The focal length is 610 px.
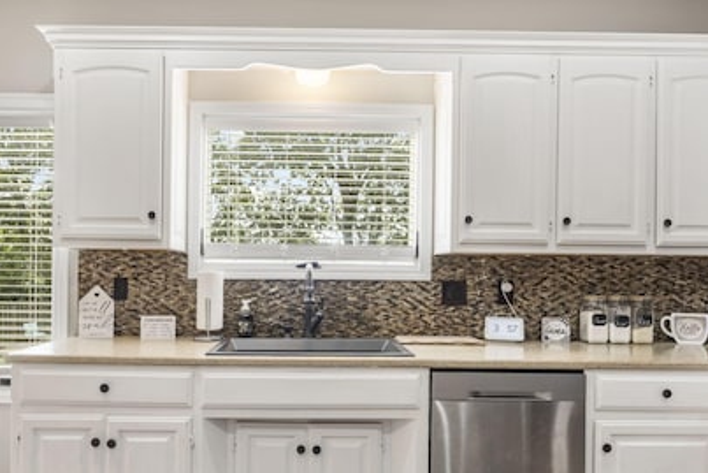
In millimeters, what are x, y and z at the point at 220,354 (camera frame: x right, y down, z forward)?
(-530, 467, 2342)

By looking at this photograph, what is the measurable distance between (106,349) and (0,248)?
1.04 meters

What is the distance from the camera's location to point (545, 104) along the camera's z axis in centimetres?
275

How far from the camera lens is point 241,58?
2.66 meters

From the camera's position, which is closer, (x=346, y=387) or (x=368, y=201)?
(x=346, y=387)

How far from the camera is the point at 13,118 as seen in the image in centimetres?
293

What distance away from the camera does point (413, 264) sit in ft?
9.97

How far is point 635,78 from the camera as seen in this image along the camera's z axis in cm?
278

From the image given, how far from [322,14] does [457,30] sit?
0.66m

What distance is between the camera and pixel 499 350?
2.59m

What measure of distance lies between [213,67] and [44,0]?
1.07 m

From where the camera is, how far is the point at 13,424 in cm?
216

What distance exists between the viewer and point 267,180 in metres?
3.04

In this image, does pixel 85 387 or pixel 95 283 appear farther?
pixel 95 283

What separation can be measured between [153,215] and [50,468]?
109cm

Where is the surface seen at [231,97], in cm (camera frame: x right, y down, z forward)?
(-61, -68, 300)

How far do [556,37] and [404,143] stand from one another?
2.63 feet

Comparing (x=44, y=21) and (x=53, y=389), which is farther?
(x=44, y=21)

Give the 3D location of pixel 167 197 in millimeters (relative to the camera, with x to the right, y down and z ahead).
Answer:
(-808, -165, 2585)

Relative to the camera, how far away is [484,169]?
272 centimetres

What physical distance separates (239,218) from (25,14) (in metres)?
1.46
